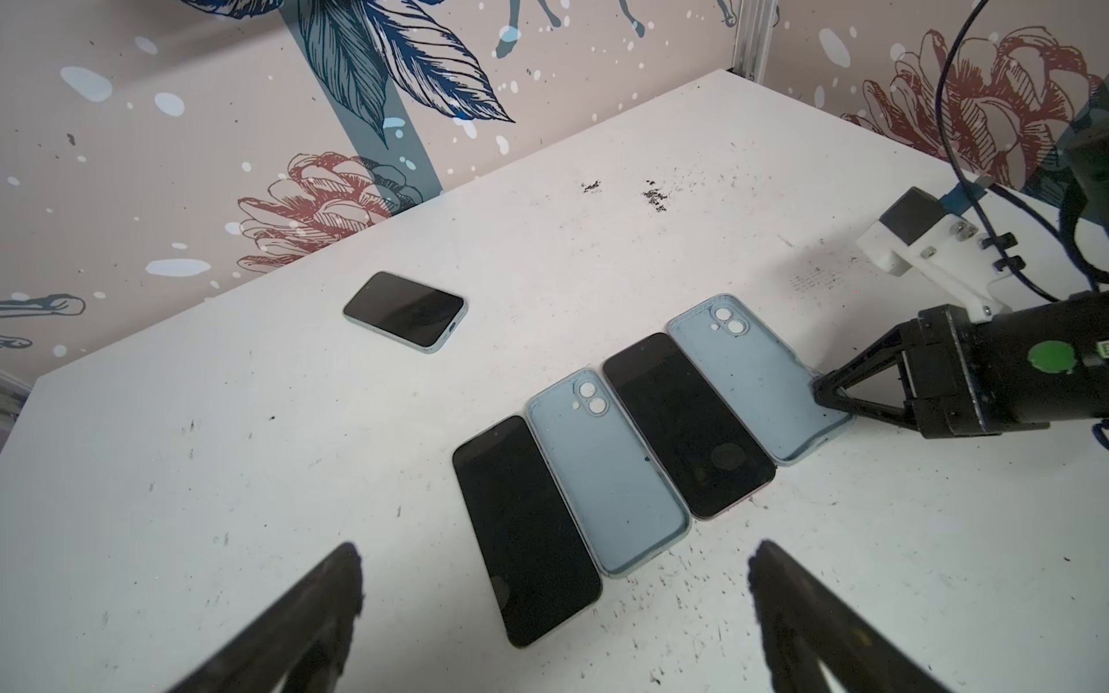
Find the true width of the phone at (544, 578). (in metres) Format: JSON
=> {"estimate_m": 0.070}
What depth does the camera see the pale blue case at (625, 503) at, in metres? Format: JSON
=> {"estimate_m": 0.294}
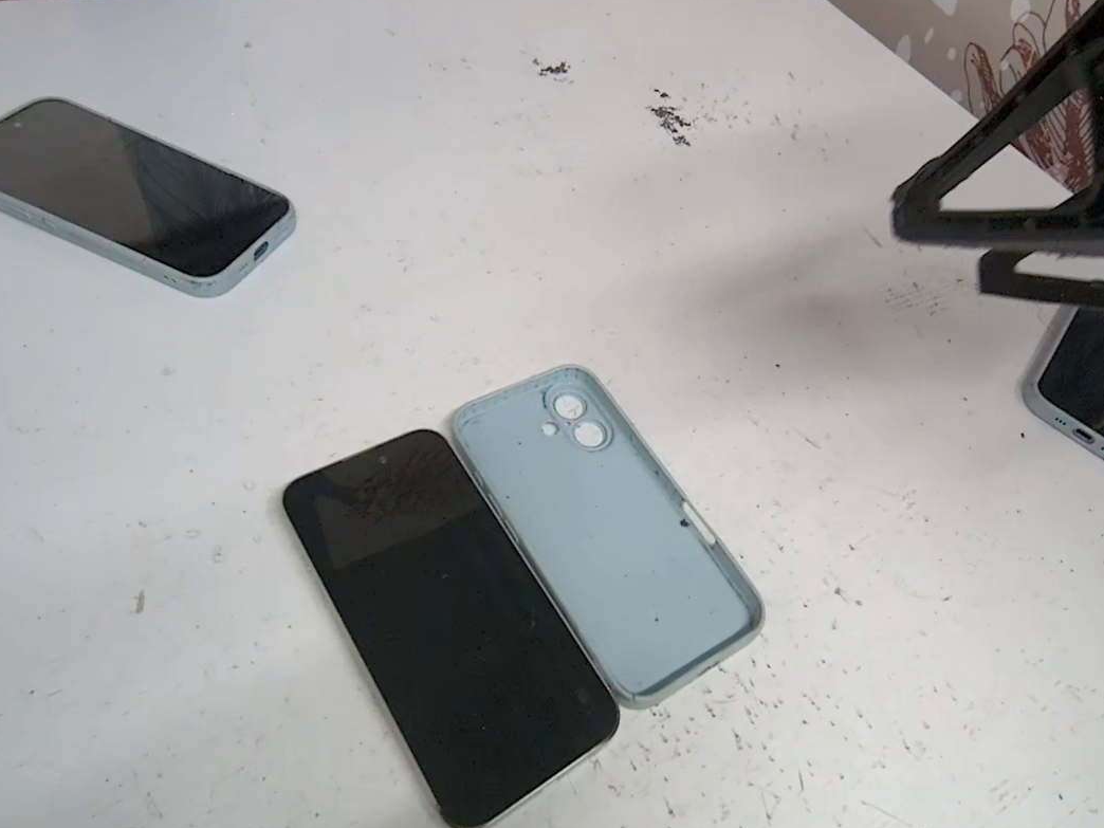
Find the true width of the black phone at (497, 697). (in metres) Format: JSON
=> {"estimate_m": 0.069}
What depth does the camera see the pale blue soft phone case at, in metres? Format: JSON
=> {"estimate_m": 0.299}
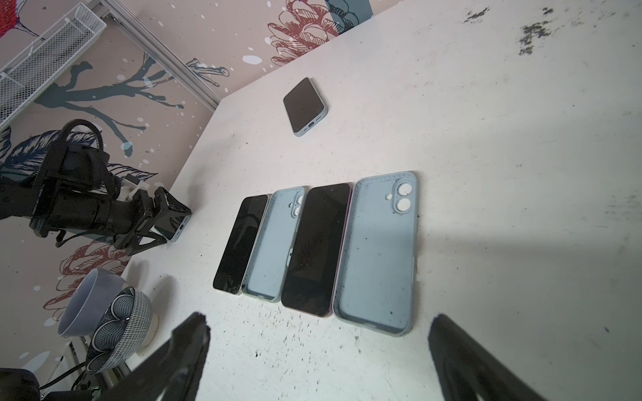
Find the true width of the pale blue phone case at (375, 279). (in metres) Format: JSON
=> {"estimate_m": 0.077}
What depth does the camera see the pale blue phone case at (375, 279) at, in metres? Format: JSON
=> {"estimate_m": 0.222}
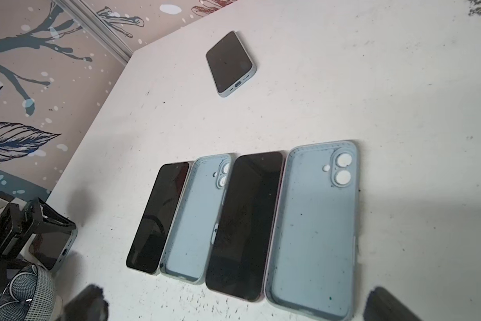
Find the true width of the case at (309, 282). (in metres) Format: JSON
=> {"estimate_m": 0.076}
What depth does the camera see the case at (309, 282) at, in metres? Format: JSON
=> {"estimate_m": 0.227}
